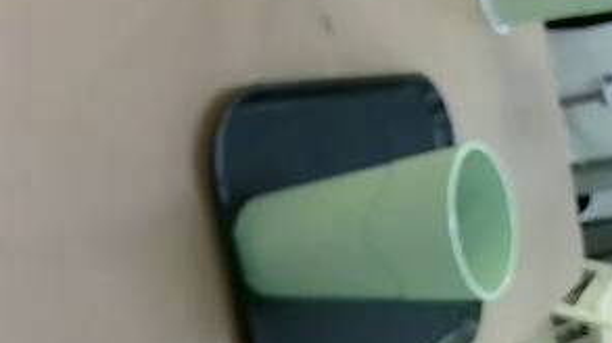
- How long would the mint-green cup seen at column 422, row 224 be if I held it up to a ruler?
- 17.2 cm
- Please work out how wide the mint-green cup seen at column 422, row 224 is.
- 7.3 cm
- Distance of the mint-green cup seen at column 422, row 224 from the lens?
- 38.9 cm
